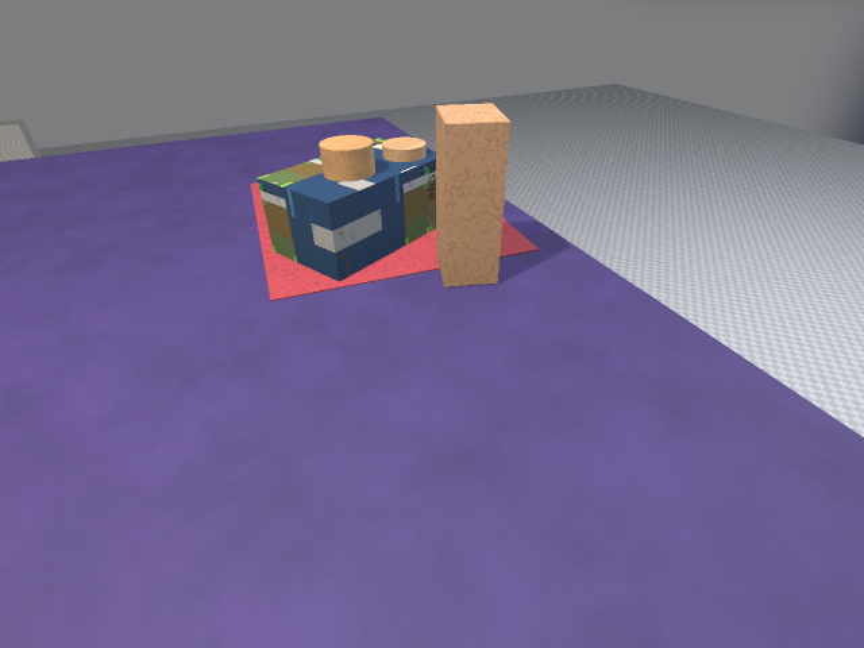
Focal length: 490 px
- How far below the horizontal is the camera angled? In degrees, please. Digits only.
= 36
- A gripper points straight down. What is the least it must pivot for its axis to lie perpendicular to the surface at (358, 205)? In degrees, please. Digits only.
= 90
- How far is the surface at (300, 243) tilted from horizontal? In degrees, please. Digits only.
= 90
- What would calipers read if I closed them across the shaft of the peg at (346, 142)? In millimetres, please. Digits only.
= 47
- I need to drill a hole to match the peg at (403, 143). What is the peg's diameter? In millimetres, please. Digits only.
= 43
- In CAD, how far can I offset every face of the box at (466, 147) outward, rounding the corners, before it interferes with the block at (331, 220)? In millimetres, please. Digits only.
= 39
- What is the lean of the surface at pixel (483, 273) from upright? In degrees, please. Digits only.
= 0
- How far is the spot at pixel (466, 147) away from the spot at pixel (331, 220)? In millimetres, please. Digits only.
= 125
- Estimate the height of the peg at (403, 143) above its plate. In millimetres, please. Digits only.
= 12
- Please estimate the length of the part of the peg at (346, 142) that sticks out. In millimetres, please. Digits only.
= 27
